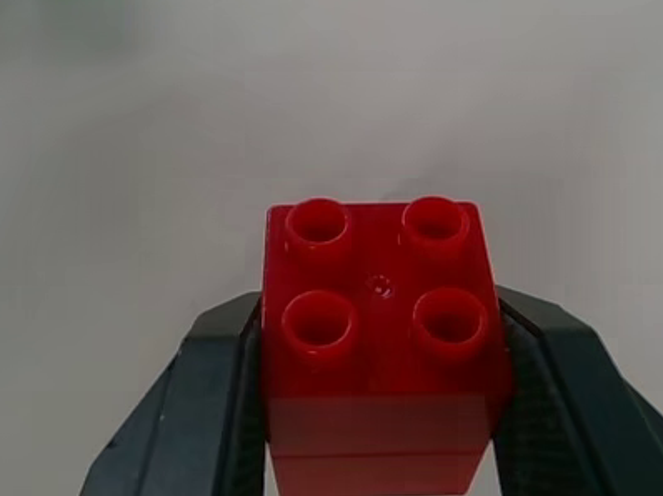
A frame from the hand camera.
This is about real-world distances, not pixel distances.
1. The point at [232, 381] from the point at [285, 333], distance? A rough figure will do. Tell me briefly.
About 1 cm, straight-line.
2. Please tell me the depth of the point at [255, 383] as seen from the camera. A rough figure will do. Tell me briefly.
About 7 cm from the camera.
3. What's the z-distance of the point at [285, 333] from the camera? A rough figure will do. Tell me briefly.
Close to 8 cm.
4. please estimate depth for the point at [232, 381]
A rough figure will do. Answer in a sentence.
Its depth is about 7 cm.
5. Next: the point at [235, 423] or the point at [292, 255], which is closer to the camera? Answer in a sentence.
It's the point at [235, 423].
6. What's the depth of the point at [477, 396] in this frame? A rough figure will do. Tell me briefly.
Roughly 8 cm from the viewpoint.
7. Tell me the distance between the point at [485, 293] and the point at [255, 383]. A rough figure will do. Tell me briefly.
About 3 cm apart.
